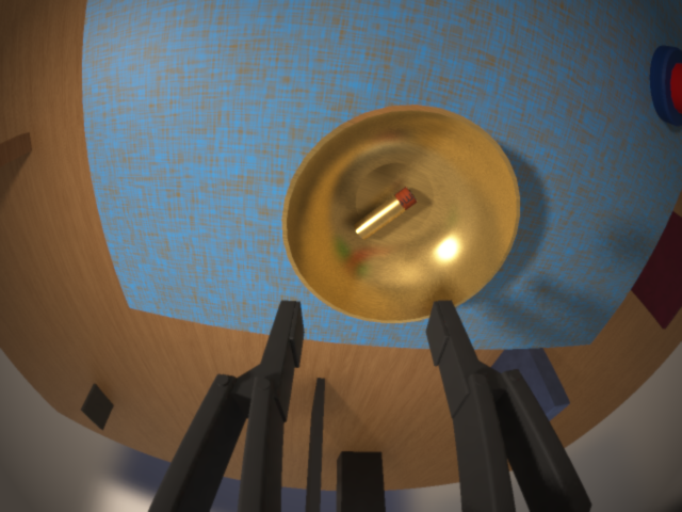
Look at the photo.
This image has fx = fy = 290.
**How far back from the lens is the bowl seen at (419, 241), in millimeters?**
236mm

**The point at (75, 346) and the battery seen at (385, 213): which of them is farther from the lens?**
the point at (75, 346)

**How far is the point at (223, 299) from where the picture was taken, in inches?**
11.0in

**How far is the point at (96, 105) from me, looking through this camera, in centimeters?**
16.4cm

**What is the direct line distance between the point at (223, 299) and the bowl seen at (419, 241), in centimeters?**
20.0cm

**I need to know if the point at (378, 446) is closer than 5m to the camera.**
yes

